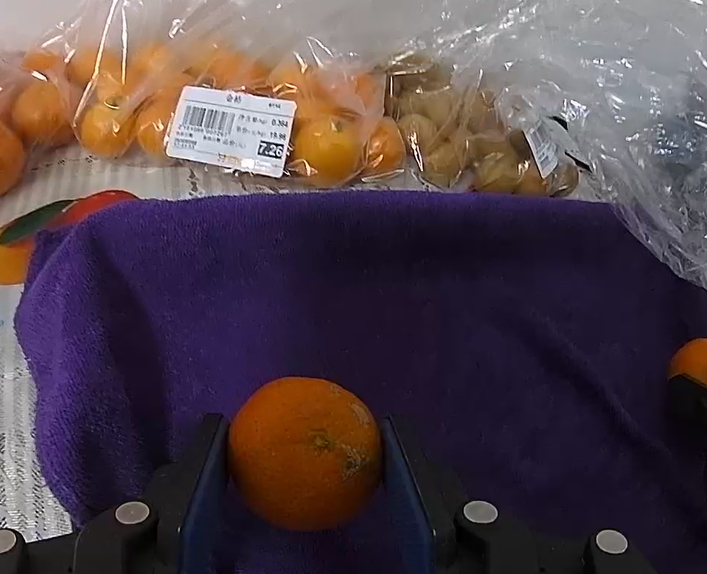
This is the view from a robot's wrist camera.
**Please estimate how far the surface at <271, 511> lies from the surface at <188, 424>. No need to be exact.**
6 cm

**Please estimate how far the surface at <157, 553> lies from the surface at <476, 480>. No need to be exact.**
13 cm

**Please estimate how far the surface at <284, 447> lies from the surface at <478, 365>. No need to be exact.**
11 cm

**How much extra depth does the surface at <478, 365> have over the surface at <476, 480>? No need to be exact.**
3 cm

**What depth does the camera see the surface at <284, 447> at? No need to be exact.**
9 cm

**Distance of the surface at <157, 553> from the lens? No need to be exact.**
6 cm

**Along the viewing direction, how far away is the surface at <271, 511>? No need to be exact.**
9 cm

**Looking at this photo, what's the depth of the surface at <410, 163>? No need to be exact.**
24 cm

